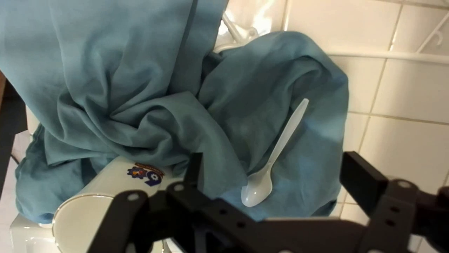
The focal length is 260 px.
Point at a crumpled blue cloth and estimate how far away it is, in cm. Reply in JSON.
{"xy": [133, 63], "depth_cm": 21.8}
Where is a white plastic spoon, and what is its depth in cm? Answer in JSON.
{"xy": [278, 149], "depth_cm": 26.9}
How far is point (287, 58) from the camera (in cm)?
24.4
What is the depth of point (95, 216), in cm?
20.1
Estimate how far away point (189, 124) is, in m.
0.227
